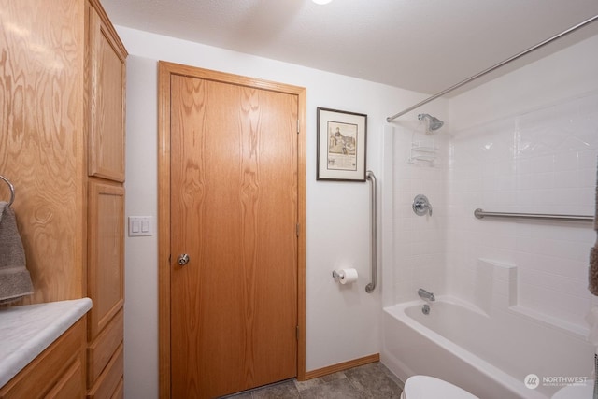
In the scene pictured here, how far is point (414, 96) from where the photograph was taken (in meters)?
2.04

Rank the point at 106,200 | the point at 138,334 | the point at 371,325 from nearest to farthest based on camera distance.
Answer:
the point at 106,200 < the point at 138,334 < the point at 371,325

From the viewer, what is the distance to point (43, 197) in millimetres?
835

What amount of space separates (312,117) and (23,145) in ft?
4.75

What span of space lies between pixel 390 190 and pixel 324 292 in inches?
39.1

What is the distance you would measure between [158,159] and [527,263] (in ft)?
8.38

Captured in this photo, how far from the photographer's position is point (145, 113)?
132 cm

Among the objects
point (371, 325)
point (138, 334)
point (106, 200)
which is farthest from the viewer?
point (371, 325)

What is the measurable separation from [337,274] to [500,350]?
1283 millimetres

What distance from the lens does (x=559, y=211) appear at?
4.83 feet

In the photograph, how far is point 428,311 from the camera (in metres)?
1.94

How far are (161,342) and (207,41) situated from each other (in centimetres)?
183

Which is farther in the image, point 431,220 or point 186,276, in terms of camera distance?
point 431,220

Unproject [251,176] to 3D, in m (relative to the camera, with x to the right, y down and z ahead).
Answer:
(-0.31, -0.16, 1.51)

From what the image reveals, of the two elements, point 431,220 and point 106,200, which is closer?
point 106,200

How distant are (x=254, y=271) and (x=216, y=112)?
1.06m

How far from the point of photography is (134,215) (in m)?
1.31

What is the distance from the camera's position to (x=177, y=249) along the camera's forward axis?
137cm

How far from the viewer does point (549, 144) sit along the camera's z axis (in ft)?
4.96

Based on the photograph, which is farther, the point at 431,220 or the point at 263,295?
the point at 431,220

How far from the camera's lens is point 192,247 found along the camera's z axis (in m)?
1.40

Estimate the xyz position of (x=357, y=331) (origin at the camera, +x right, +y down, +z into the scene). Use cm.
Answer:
(47, 105, 182)

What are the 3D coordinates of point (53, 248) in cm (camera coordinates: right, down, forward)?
(-92, 18, 85)
